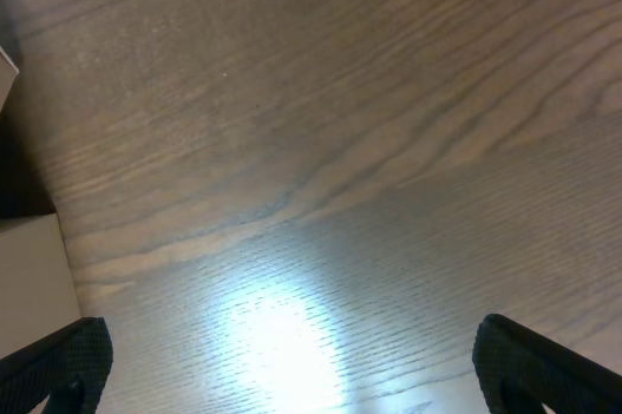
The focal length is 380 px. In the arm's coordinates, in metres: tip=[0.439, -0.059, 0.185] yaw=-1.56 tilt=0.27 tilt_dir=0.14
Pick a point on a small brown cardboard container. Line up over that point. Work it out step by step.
Small brown cardboard container: pixel (1, 275)
Where the gripper would land: (301, 208)
Error right in the picture ≈ -0.186 m
Error up in the picture ≈ -0.034 m
Picture right, in the arm's axes = (cos(yaw), sin(yaw)) = (cos(-1.56), sin(-1.56)) = (0.011, -1.000)
Picture up, in the arm's axes = (-sin(yaw), cos(yaw)) = (1.000, 0.011)
Move = error right × picture right + error up × picture up = -0.186 × (0.011, -1.000) + (-0.034) × (1.000, 0.011) = (-0.036, 0.186) m
Target = tip + move = (0.439, -0.059) + (-0.036, 0.186) = (0.403, 0.127) m
Length of the move = √((-0.036)² + 0.186²) = 0.189 m
Lined up already (within 0.02 m)? 0.189 ≥ 0.02, so no
